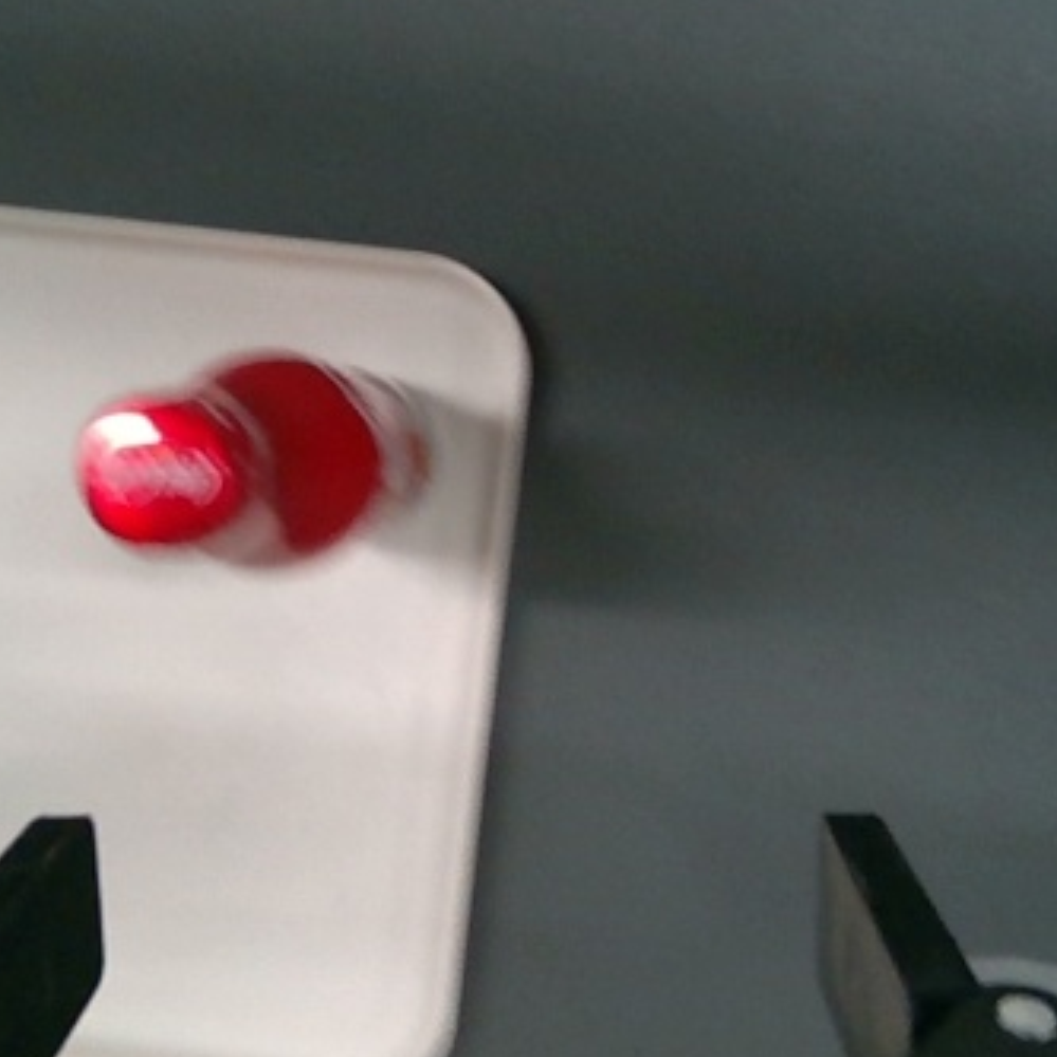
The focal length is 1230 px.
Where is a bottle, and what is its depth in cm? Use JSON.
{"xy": [258, 465], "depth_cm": 22.6}
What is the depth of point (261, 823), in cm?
38.7
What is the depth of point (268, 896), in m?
0.386
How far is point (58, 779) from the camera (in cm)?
39.0
